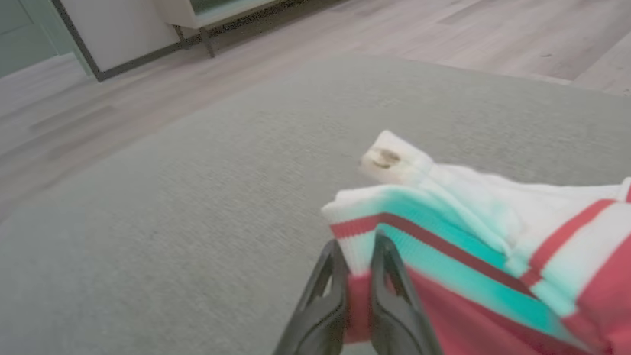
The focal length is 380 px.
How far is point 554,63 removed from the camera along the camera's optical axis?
3.789 feet

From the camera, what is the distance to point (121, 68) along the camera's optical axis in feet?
6.73

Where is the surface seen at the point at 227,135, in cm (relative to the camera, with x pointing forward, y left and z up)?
(36.1, 8.0, 3.7)

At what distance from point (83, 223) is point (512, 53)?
1.38 metres

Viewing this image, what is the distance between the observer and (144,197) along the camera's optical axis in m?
0.31

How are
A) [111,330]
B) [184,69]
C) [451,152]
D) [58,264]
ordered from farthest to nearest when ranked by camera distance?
[184,69] → [58,264] → [451,152] → [111,330]

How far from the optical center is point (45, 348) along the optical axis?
0.21 m

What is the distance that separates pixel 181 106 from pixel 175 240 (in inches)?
53.96

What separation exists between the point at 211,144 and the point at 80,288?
0.16 metres

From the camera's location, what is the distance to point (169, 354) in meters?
0.18

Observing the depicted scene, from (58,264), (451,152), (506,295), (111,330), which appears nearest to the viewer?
(506,295)

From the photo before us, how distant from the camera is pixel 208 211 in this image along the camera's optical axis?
0.870 ft

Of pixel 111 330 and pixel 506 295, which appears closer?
pixel 506 295

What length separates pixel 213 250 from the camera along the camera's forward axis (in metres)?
0.23

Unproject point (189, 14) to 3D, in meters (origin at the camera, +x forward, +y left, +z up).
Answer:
(1.851, 0.564, 0.737)

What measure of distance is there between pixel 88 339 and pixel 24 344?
0.05 metres

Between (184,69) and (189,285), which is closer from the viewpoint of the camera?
(189,285)

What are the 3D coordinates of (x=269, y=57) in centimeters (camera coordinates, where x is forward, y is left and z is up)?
(178.3, 20.2, 53.3)

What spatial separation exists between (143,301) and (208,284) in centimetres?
3.9

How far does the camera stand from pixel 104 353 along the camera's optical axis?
196mm

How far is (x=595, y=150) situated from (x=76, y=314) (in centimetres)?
32.9

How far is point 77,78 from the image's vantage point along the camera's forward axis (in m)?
2.21
